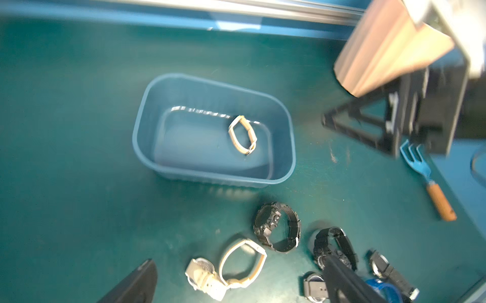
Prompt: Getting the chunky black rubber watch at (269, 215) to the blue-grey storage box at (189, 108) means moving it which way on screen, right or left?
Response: Left.

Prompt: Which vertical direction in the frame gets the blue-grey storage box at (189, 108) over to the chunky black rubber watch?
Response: Down.

